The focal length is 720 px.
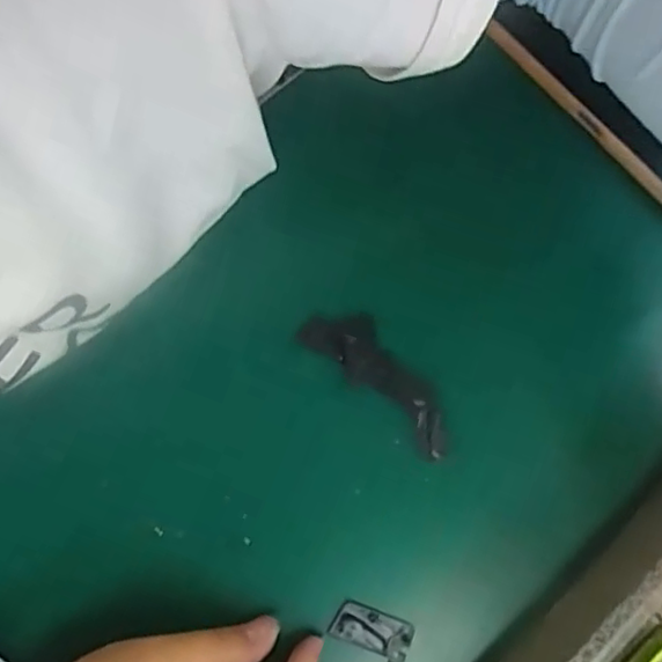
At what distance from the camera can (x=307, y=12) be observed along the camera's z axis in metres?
0.23

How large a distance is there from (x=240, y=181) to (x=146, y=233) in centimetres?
5.4

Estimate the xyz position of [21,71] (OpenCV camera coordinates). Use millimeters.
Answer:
(-86, -72, 199)

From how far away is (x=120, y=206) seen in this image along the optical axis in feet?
0.82

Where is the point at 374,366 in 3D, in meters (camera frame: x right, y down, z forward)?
(0.020, 0.017, 0.337)

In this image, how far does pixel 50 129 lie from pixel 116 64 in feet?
0.10

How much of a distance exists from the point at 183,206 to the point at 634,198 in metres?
0.23

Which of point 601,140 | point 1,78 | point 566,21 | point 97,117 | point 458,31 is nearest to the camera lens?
point 1,78

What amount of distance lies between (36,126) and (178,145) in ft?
0.16

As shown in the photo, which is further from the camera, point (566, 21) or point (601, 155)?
point (601, 155)

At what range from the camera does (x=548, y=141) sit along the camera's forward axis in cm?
36.8

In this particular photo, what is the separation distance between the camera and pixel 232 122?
0.842 ft

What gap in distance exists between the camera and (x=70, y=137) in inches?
8.72

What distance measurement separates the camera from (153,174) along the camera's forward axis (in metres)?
0.25

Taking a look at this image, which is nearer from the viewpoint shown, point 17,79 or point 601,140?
point 17,79

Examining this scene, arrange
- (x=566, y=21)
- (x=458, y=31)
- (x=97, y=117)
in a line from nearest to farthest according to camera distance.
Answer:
1. (x=97, y=117)
2. (x=458, y=31)
3. (x=566, y=21)

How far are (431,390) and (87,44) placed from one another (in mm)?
206

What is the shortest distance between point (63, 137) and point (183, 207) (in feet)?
0.21

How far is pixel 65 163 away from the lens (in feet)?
0.75

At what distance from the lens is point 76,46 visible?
199mm

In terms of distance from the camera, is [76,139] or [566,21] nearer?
[76,139]

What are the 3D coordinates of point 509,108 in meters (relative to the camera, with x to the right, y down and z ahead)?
(0.091, -0.113, 0.367)

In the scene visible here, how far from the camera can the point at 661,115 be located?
0.908 feet
